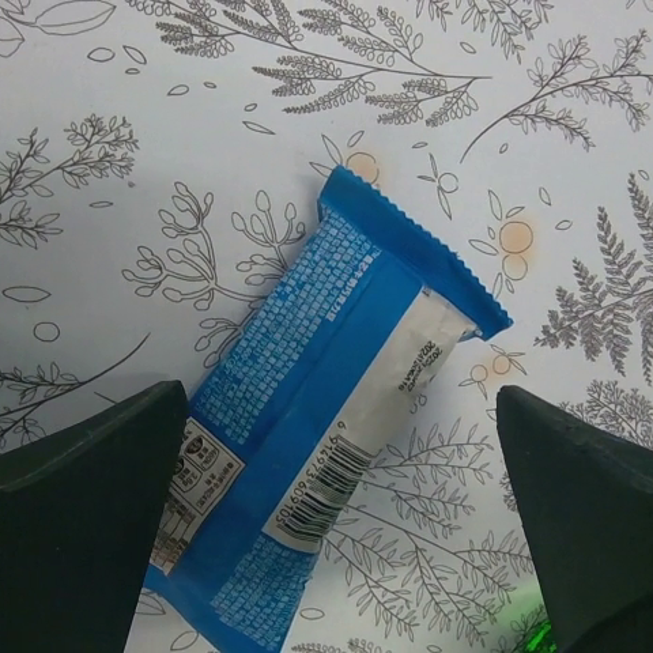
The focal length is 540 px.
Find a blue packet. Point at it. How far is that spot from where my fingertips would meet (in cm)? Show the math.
Where the fingertips would meet: at (339, 396), depth ≈ 14.9 cm
Blue packet: at (323, 377), depth ≈ 14.1 cm
Ahead = object depth - fingertip depth = 14.1 - 14.9 = -0.8 cm
Right of the fingertips ≈ -0.4 cm
Down from the fingertips ≈ -0.6 cm
Distance = √(ahead² + right² + down²) = √((-0.8)² + (-0.4)² + (-0.6)²) = 1.1 cm
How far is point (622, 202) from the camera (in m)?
0.190
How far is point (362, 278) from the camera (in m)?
0.143
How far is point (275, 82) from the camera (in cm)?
15.7
